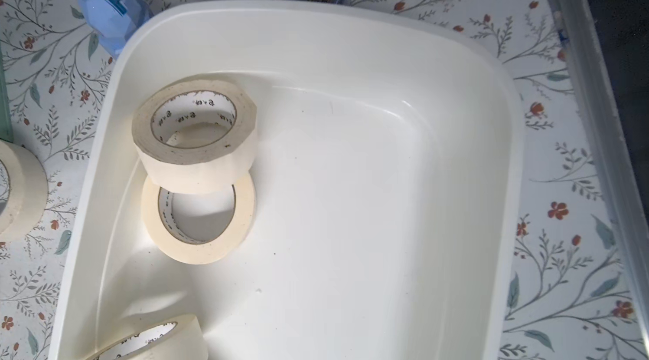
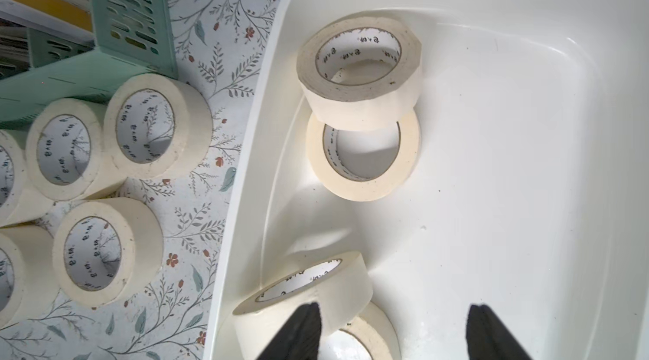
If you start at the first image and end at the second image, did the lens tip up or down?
down
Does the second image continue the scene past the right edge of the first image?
no
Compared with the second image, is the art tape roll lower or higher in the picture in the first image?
lower
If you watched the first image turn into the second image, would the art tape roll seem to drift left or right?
right
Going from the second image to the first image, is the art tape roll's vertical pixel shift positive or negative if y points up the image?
negative
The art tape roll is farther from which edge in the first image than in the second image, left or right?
right
